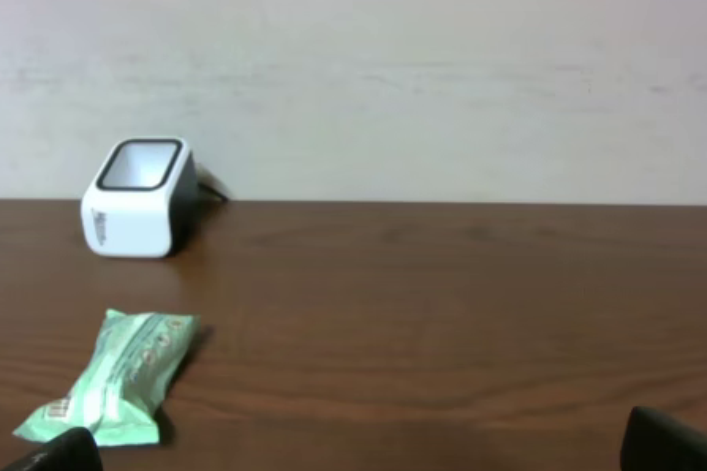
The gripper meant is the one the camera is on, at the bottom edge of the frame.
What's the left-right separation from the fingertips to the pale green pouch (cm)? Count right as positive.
-13.0
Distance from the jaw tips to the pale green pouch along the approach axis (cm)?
15.8
